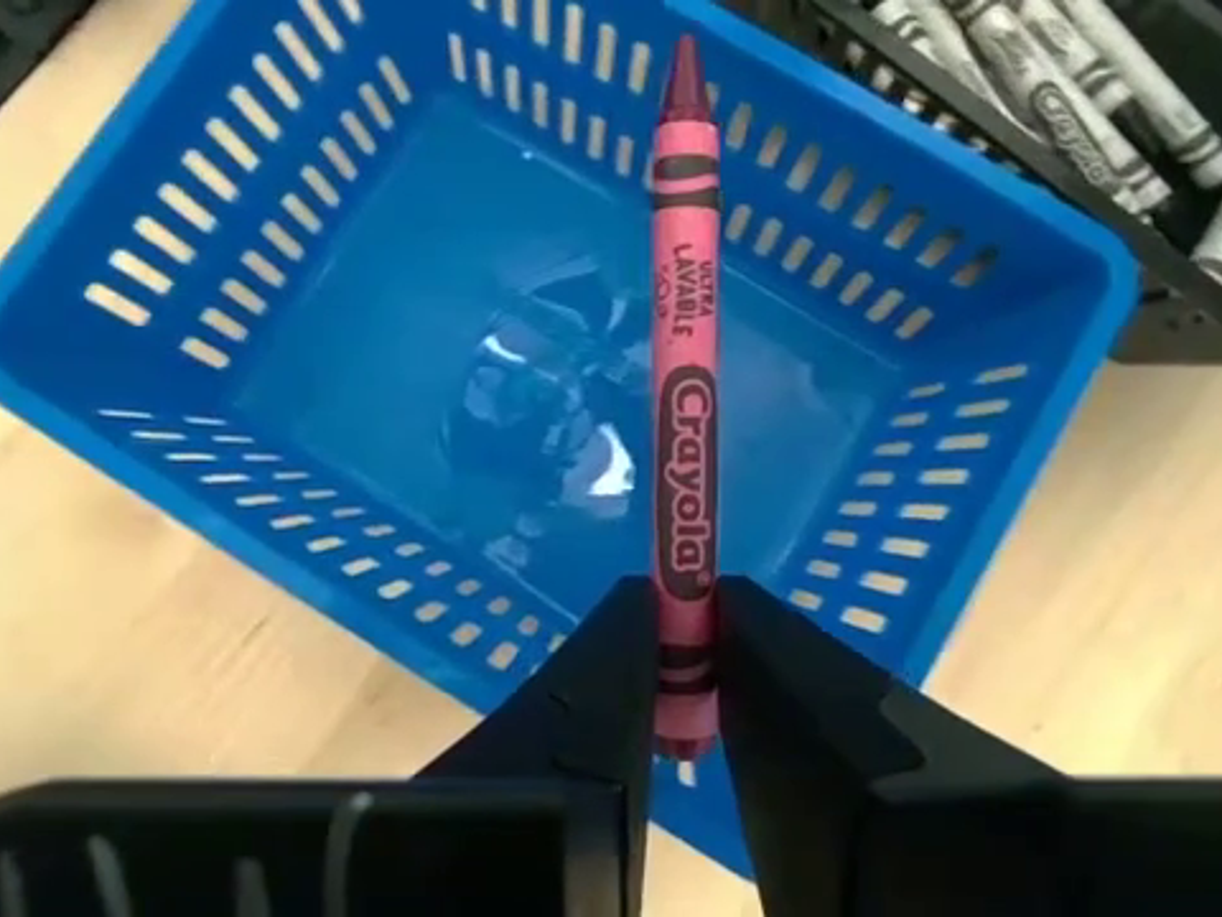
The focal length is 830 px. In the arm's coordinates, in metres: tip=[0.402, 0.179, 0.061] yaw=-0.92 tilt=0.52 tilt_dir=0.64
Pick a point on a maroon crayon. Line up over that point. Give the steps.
Maroon crayon: at (681, 459)
Where the gripper would land: (662, 598)
Offset right in the image ≈ -0.003 m
Offset up in the image ≈ 0.017 m
Image right, in the arm's axes = (cos(yaw), sin(yaw)) = (cos(-0.92), sin(-0.92)) = (0.606, -0.796)
Image up, in the arm's axes = (-sin(yaw), cos(yaw)) = (0.796, 0.606)
Move = offset right × image right + offset up × image up = -0.003 × (0.606, -0.796) + 0.017 × (0.796, 0.606) = (0.012, 0.013) m
Target = tip + move = (0.402, 0.179) + (0.012, 0.013) = (0.414, 0.192) m
Distance to move = √(0.012² + 0.013²) = 0.018 m
Already lined up (within 0.02 m)? 0.018 < 0.02, so yes
